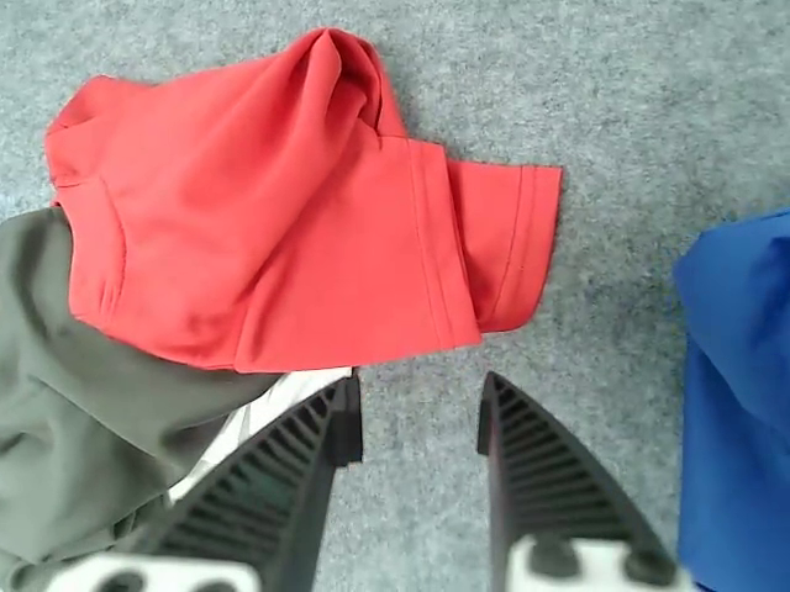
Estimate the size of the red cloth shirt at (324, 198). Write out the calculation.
Actual size ≈ 21.1 cm
Opposite edges: (74, 238), (536, 166)
Size in pixels = √((536 − 74)² + (238 − 166)²) = 468 px
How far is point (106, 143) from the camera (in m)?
0.304
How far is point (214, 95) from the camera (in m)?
0.261
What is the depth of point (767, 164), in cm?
24.0
